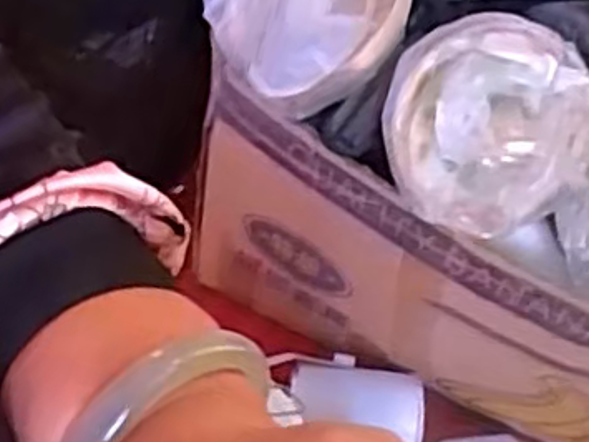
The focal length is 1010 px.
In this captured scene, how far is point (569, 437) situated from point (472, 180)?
27.9cm

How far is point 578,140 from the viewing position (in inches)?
26.51

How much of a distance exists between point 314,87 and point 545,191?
0.166 metres

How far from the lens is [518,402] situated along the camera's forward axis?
2.679 feet

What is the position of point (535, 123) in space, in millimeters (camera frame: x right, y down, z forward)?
(149, -60, 648)

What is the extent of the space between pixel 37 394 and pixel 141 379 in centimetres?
3.1

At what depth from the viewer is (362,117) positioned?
0.689m

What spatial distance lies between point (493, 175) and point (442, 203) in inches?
1.54

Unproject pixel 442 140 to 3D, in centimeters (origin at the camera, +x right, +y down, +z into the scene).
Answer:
(9.2, -5.0, 64.9)

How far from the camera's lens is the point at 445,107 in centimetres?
63.4

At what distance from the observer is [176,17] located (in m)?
0.903

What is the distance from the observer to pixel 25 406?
0.282 m

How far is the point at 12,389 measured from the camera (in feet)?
0.929

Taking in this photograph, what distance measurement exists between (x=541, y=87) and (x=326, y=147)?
0.491 feet

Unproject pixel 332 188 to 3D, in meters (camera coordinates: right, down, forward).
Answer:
(0.027, -0.023, 0.748)

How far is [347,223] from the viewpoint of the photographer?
802 millimetres

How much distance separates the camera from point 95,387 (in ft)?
0.920

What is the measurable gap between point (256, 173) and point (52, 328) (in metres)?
0.526
